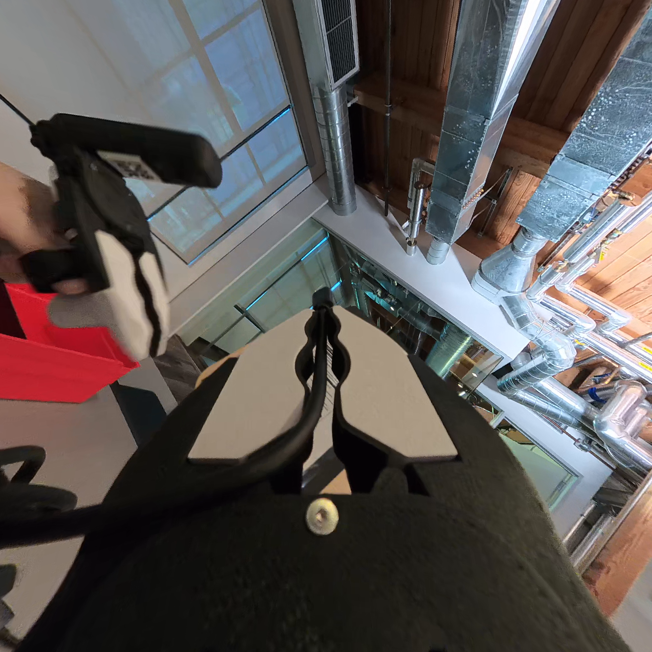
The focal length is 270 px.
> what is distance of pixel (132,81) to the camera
2101 millimeters
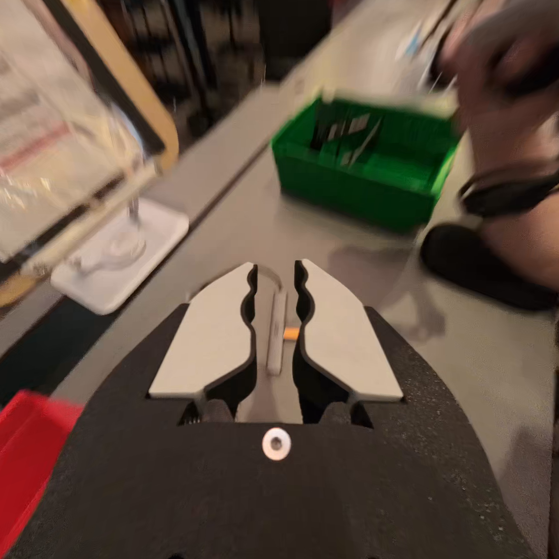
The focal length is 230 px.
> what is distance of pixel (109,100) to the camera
290 millimeters
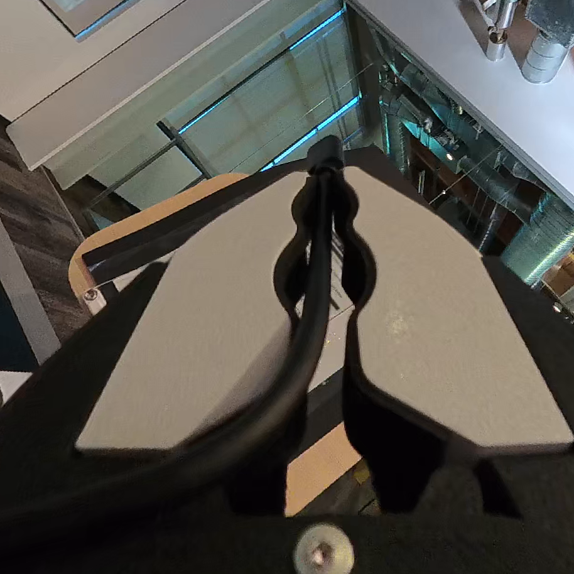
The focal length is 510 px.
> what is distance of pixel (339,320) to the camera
530 millimeters
